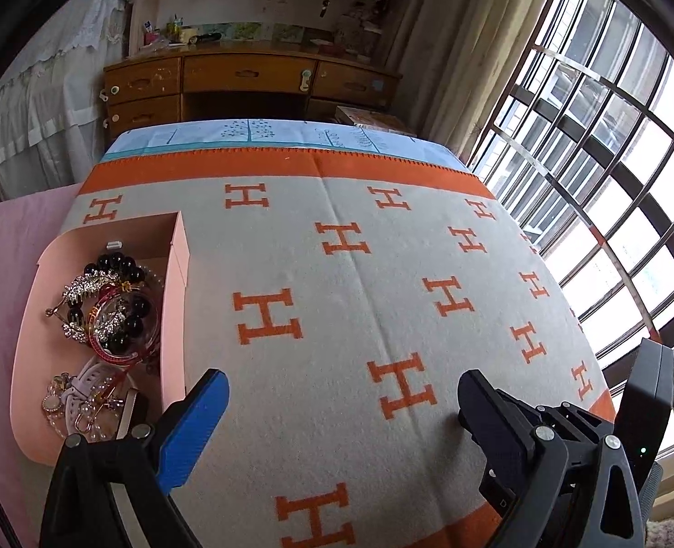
The wooden desk at <251, 85> is at a depth of 83.6 centimeters.
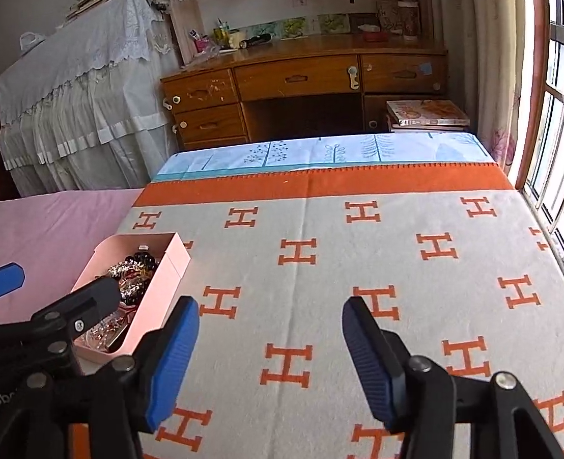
The spot at pixel <426, 321> is at a depth of 28.0 centimeters.
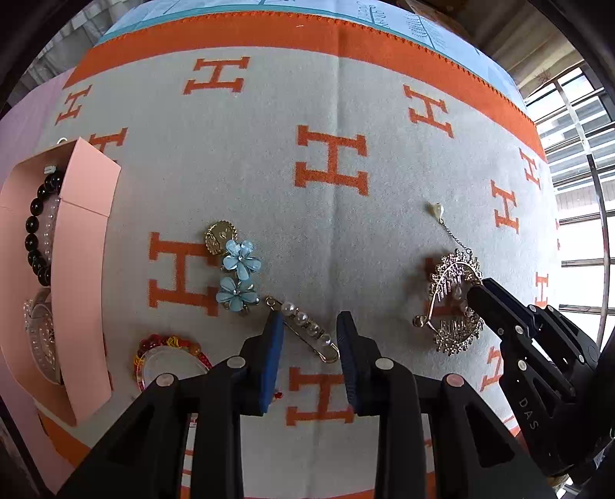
The blue flower brooch at <238, 272> is at a depth of 11.3 centimeters.
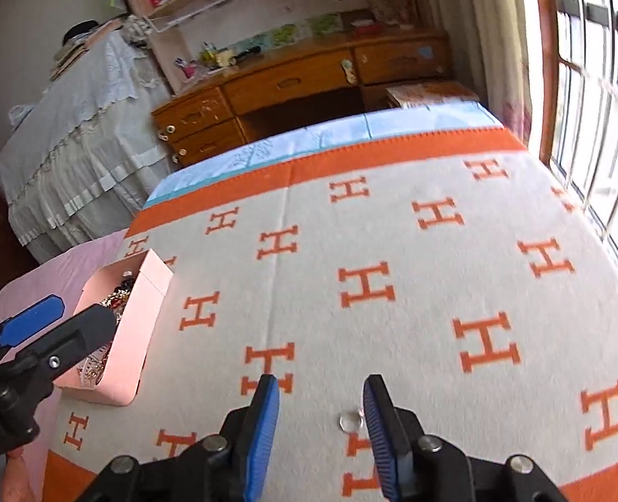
The spot at pixel <194, 234> is at a depth of 41.9 centimeters.
